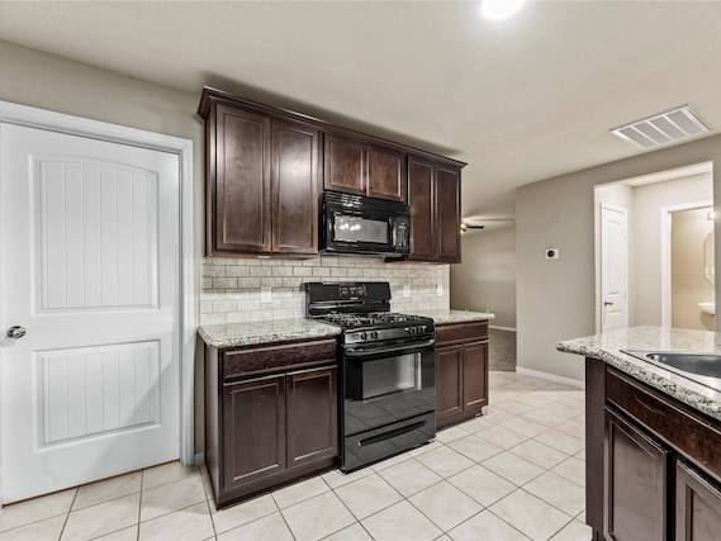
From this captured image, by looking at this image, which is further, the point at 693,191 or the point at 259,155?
the point at 693,191

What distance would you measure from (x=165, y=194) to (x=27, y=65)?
89 cm

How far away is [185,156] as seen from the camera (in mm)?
2381

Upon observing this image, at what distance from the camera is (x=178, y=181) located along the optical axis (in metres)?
2.39

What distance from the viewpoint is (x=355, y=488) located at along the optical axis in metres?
2.09

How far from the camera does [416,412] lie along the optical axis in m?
2.56

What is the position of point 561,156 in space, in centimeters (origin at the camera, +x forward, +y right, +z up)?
(349, 204, 115)

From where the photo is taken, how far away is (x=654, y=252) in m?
4.27

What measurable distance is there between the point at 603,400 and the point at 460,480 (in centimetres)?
106

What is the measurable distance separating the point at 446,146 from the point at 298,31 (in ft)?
6.25

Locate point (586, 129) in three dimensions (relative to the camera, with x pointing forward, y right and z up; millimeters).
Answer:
(2860, 1874, 1167)

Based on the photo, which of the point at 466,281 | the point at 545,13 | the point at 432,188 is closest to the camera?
the point at 545,13

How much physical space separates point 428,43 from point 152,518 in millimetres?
2847

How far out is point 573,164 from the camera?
146 inches

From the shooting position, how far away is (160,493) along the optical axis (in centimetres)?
206

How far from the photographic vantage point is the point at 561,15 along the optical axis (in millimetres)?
1619

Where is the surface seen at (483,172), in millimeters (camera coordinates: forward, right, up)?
(4141, 1464, 1159)

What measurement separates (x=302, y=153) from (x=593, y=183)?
3264 millimetres

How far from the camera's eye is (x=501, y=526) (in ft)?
5.71

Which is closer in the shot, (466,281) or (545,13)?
(545,13)

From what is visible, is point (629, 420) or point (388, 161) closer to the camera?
point (629, 420)

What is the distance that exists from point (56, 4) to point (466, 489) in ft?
10.6

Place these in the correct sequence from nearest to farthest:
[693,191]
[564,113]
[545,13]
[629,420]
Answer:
[629,420], [545,13], [564,113], [693,191]
